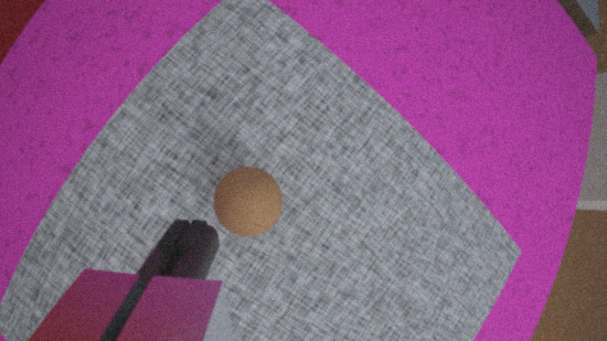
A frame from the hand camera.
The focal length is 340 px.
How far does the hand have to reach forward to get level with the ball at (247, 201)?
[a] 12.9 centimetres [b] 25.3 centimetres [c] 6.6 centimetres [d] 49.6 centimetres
[c]
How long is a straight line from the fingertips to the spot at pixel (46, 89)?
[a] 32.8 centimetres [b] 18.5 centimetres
[b]
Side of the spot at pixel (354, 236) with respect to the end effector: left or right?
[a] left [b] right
[b]
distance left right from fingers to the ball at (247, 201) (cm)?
Right by 0.7 centimetres.
